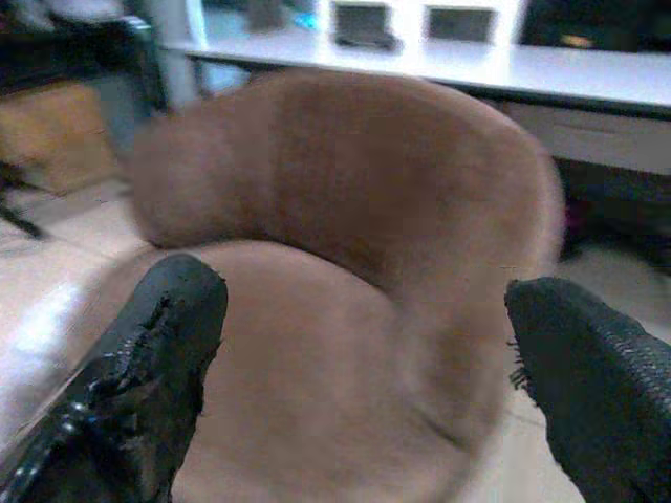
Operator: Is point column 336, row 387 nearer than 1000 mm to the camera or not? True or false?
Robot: True
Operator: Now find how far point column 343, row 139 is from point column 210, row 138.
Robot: 289 mm
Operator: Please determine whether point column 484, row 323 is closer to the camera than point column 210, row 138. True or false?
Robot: True
